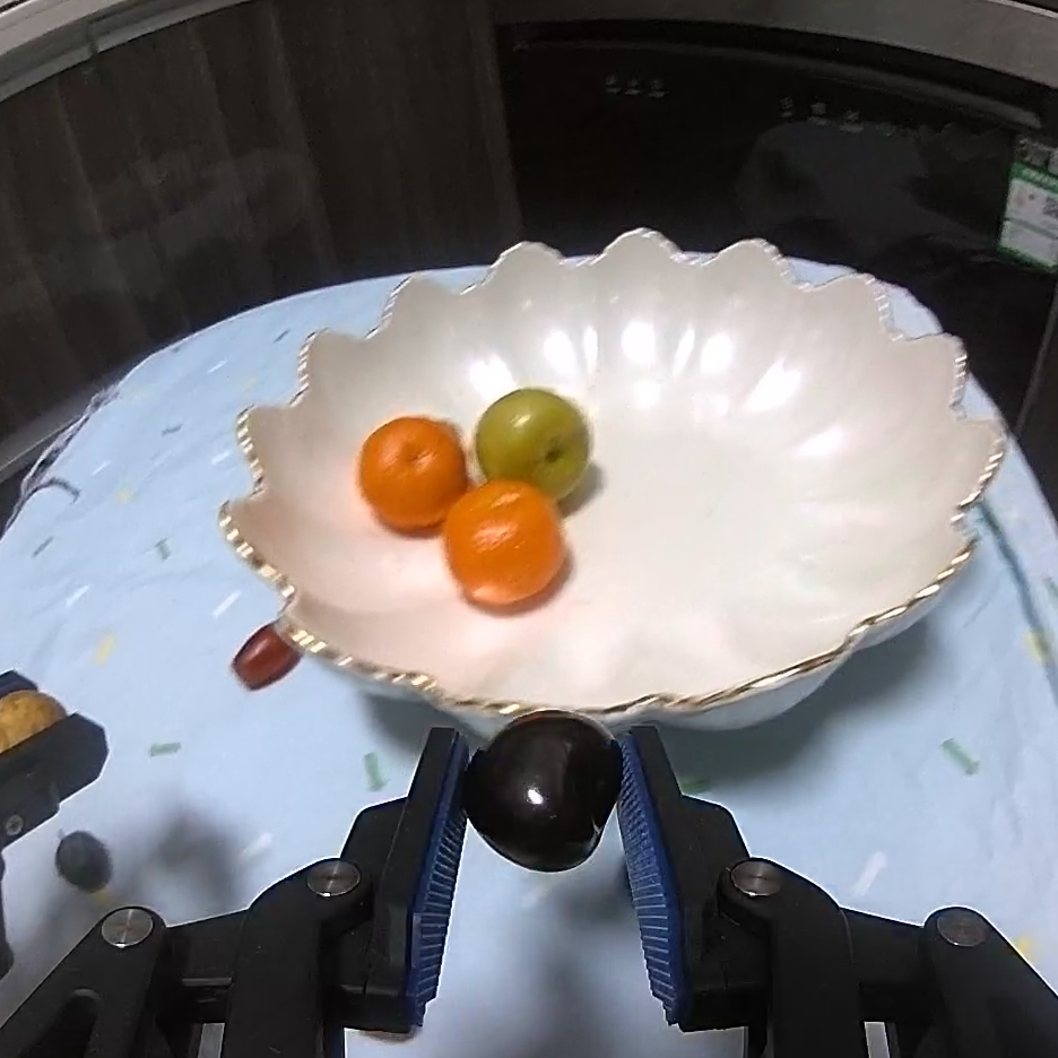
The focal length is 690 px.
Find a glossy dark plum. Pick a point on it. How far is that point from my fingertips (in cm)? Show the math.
Where the fingertips would meet: pixel (545, 750), depth ~ 12.9 cm
Glossy dark plum: pixel (540, 789), depth ~ 10.3 cm
Forward = object depth - fingertip depth = 10.3 - 12.9 = -2.6 cm
Right of the fingertips ~ -0.1 cm
Down from the fingertips ~ -0.1 cm
Straight-line distance = sqrt(forward**2 + right**2 + down**2) = sqrt((-2.6)**2 + (-0.1)**2 + (-0.1)**2) = 2.6 cm
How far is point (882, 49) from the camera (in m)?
0.323
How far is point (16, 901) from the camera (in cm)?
18.1
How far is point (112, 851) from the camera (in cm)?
20.0
